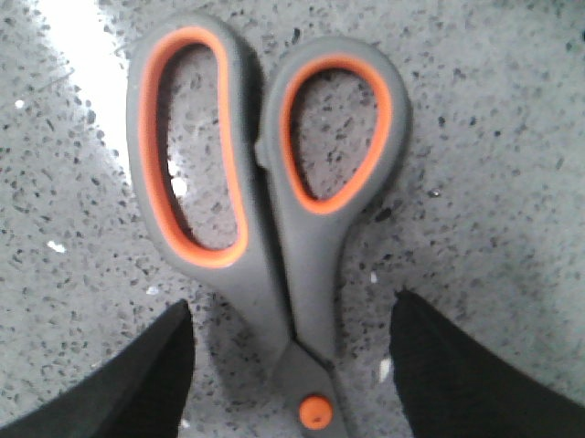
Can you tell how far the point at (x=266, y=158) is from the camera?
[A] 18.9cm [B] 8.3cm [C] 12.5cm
C
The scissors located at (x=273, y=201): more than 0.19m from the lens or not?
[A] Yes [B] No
B
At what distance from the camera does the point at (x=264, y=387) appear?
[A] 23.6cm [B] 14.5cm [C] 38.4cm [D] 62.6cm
B
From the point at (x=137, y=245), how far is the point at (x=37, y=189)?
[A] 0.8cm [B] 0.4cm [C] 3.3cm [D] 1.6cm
C
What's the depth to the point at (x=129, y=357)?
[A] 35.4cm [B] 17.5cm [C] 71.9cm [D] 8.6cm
D
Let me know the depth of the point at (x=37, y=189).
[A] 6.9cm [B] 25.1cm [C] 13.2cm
C
